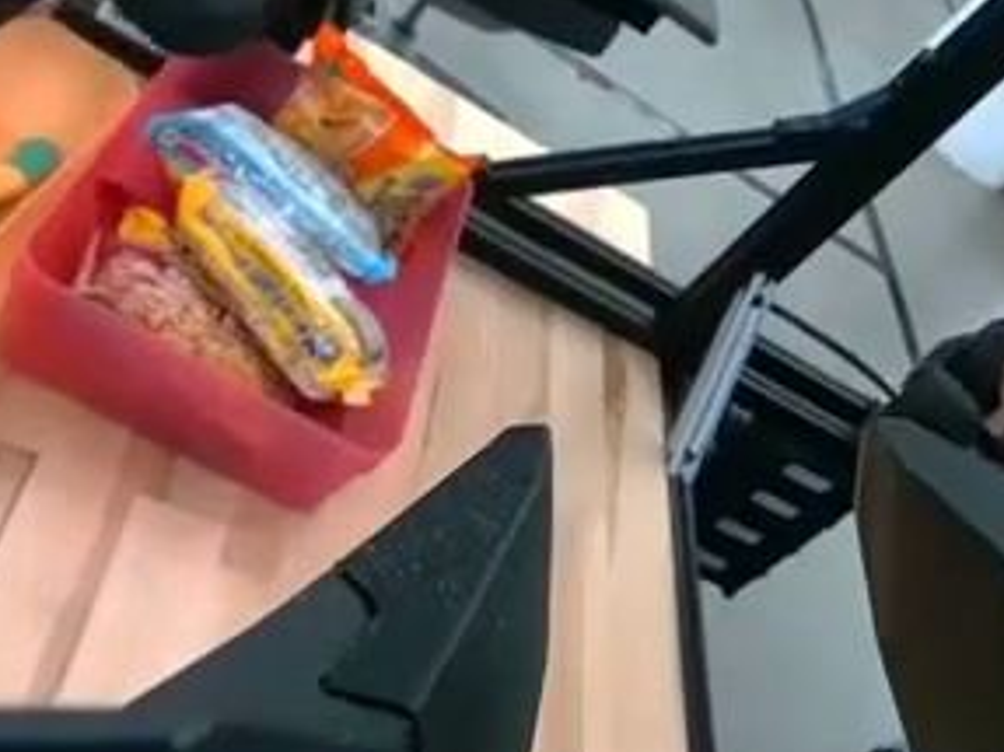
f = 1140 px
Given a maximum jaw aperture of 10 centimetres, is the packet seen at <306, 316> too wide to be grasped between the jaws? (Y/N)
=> N
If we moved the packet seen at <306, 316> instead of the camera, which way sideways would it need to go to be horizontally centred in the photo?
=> right
